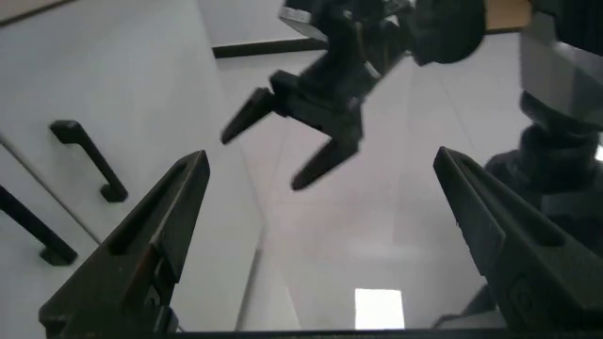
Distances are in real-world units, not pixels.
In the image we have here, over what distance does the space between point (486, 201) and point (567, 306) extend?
3.5cm

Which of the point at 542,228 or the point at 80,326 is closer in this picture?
the point at 80,326

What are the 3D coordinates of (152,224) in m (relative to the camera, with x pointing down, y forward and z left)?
(0.015, 0.086, 0.042)

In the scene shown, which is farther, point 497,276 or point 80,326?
point 497,276

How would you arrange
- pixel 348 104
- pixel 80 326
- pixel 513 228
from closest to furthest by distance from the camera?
pixel 80 326 → pixel 513 228 → pixel 348 104

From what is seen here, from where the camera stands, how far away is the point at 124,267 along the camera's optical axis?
73mm

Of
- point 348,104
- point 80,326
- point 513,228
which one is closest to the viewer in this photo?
point 80,326

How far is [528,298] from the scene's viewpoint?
0.08 meters

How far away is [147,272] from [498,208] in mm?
99

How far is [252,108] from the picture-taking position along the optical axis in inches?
11.88

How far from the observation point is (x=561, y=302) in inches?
2.61

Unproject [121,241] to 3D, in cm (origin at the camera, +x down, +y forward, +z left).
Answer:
(1.9, 8.1, 4.8)

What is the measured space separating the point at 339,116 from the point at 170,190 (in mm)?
202

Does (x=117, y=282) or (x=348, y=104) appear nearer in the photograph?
(x=117, y=282)

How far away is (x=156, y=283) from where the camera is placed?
0.266 feet

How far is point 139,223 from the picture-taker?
0.286ft

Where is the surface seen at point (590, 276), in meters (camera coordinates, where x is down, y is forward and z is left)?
(0.023, 0.068, -0.065)

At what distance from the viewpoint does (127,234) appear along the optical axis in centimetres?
8.3

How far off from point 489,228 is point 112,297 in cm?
9.9

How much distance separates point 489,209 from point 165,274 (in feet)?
0.32

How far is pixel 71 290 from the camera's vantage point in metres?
0.07

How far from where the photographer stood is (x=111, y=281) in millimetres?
70

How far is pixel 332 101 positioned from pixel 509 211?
8.08 inches
